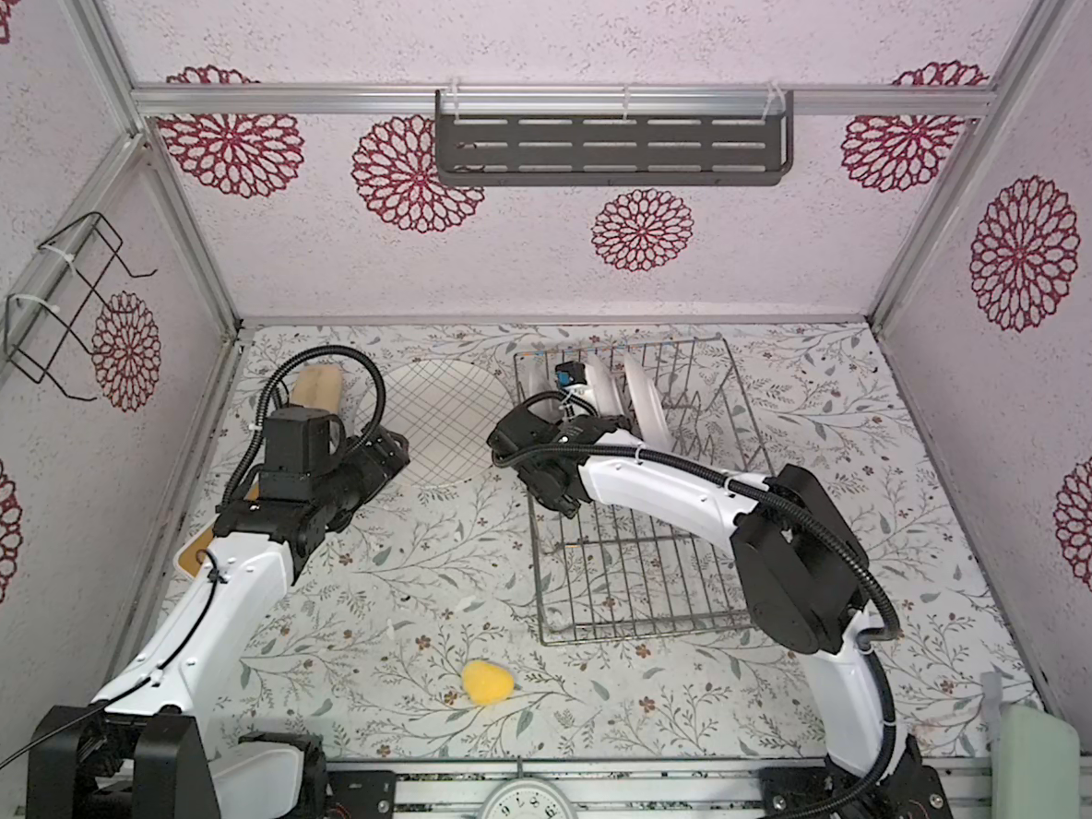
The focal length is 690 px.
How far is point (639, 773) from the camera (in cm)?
79.5
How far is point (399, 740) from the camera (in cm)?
80.7
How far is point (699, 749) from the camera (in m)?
0.801
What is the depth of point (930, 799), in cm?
76.0
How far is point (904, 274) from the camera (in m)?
1.184
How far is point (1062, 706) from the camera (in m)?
0.876
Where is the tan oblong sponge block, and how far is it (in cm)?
(317, 386), 108.9 cm
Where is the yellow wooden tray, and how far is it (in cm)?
(187, 557), 89.2 cm
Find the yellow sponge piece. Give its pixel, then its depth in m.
(486, 682), 0.829 m
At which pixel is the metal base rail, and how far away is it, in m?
(642, 818), 0.757 m
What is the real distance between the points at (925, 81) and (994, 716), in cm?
81.9
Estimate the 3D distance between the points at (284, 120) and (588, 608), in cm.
79.8
